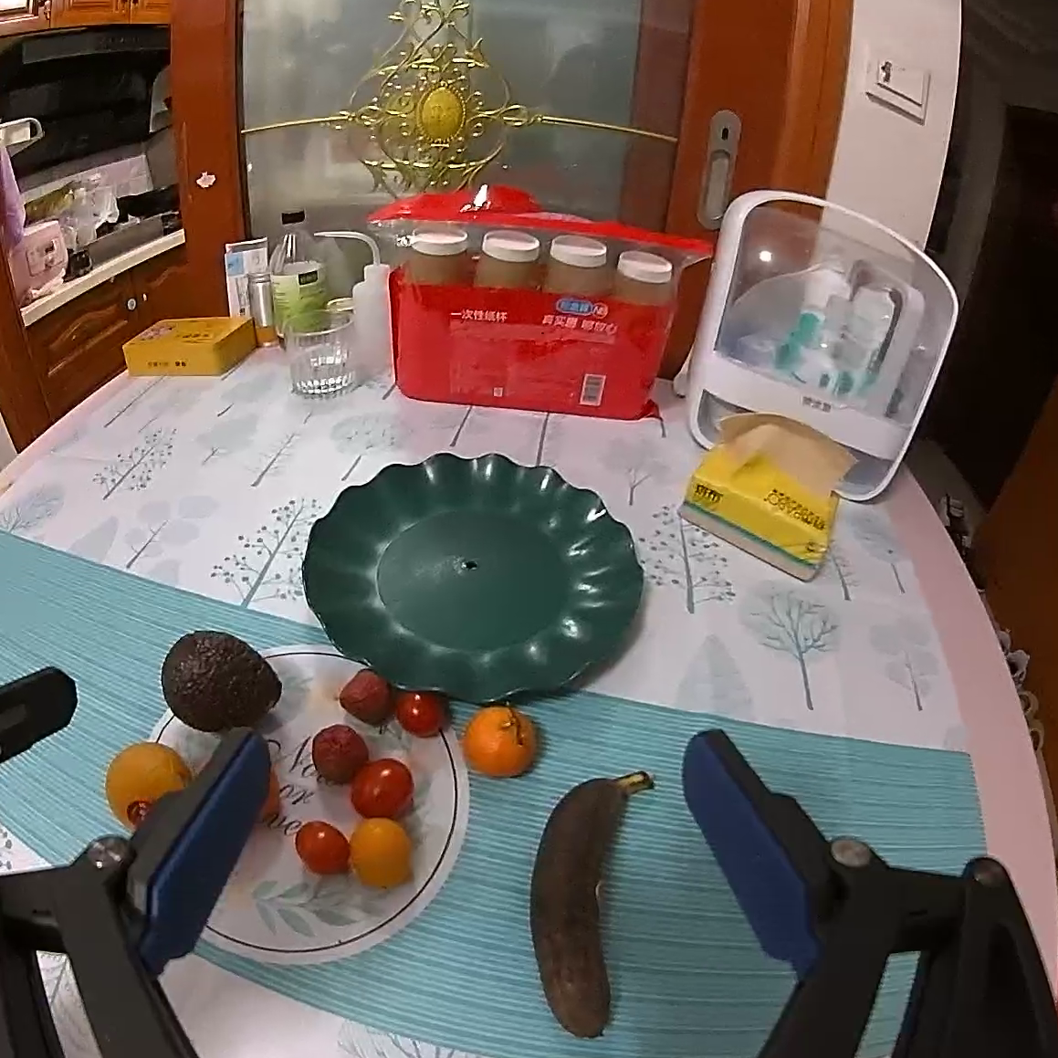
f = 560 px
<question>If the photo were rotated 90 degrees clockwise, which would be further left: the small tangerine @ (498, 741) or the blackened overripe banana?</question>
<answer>the blackened overripe banana</answer>
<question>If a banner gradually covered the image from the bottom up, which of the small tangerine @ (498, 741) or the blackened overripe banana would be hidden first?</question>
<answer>the blackened overripe banana</answer>
